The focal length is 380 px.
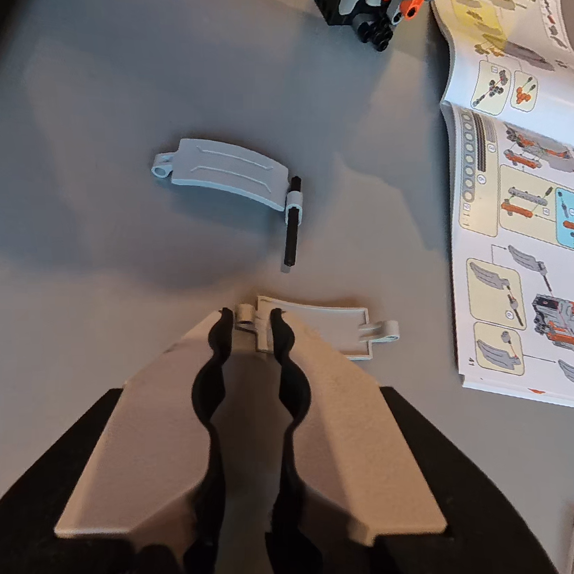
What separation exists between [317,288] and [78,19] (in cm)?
18.5

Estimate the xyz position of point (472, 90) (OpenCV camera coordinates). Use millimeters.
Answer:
(114, -119, 273)

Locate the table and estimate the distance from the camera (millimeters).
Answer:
[26,359], 127 millimeters

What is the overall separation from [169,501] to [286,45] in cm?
26.2

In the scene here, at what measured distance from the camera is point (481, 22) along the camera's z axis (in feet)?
1.070

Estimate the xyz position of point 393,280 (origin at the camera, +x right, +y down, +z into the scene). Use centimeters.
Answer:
(5.2, -0.1, 19.6)

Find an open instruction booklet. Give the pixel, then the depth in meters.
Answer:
[539,212], 0.246 meters

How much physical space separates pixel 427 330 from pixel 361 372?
0.100m

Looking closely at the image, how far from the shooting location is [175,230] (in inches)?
6.74

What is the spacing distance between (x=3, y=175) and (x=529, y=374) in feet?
0.838

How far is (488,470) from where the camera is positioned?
0.535 feet

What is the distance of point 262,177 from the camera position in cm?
18.2

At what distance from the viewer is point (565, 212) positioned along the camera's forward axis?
0.253 meters

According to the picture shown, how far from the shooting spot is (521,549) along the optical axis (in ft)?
0.190

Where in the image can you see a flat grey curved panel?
(325, 325)

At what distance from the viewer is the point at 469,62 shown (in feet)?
0.898

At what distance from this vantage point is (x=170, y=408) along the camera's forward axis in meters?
0.083

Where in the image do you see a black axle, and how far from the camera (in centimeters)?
[292, 227], 17.6 centimeters
